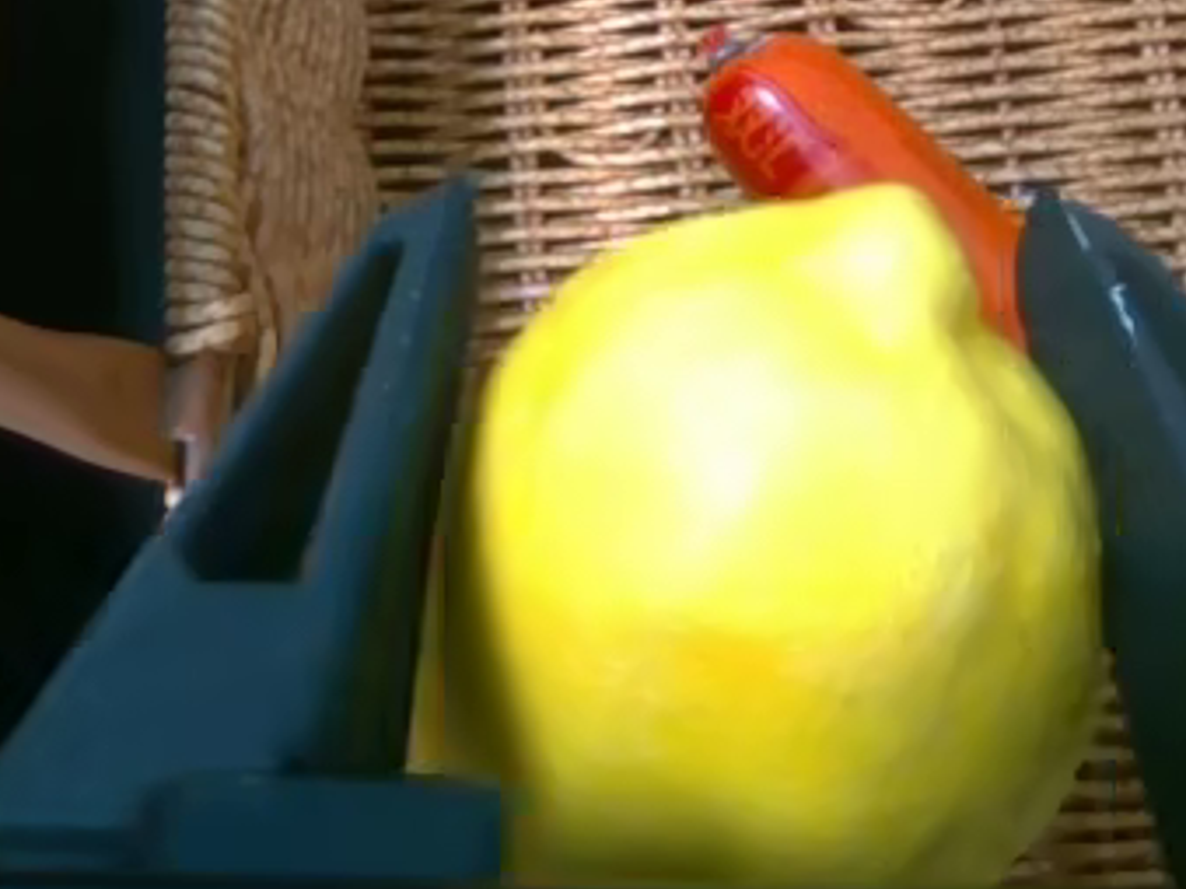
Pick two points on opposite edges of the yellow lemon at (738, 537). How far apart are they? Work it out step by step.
Real size: about 5.7 cm
Edge pixels: (477, 537), (1089, 537)
Size in the image = 1089 - 477 = 612 px
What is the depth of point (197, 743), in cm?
7.3
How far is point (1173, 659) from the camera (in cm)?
9.5
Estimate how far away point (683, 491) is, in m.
0.095
